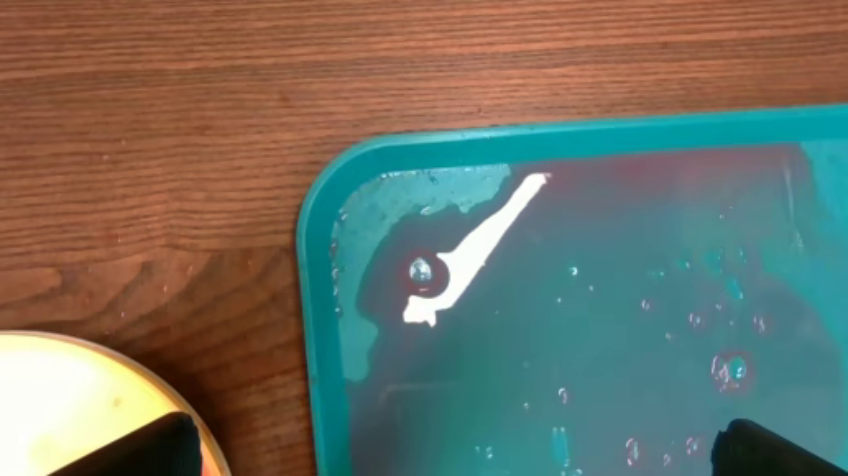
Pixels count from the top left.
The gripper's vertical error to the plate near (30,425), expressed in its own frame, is 4 inches down.
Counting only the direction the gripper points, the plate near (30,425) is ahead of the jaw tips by 4 inches.
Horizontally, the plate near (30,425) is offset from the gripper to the left.
